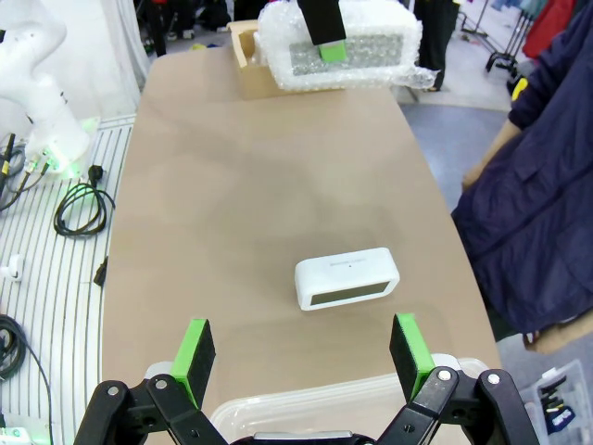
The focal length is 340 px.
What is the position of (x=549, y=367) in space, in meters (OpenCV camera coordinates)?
(1.301, 0.708, 1.277)

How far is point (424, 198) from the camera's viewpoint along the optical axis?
58.8cm

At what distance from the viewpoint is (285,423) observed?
1.282 feet

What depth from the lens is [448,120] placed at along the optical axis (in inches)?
83.13

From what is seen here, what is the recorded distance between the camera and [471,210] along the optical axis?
25.13 inches

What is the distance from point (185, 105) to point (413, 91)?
204.9 centimetres

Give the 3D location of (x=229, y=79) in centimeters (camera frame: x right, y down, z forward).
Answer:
(-16.3, -36.2, 74.9)

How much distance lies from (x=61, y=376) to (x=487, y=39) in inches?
172.61

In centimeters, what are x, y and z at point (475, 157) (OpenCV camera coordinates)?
(115.8, -46.9, 194.0)

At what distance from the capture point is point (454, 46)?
9.149ft

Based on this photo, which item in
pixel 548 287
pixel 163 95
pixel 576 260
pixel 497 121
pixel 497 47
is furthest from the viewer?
pixel 497 47

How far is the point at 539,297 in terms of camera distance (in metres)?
0.488

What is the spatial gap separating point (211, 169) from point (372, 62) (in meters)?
0.389

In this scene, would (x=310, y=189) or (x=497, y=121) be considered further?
(x=497, y=121)

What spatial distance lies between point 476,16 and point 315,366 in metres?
4.562

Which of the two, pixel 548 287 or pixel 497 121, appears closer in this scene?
pixel 548 287

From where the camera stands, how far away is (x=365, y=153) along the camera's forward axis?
63.8cm

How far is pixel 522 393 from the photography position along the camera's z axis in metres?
1.191

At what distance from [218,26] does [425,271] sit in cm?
291.8

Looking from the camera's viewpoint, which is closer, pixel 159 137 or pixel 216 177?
pixel 216 177

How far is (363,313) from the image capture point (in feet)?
1.553

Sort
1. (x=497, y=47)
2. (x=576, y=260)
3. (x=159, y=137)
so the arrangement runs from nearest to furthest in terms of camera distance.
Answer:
1. (x=576, y=260)
2. (x=159, y=137)
3. (x=497, y=47)

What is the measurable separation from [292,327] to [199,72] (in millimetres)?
659
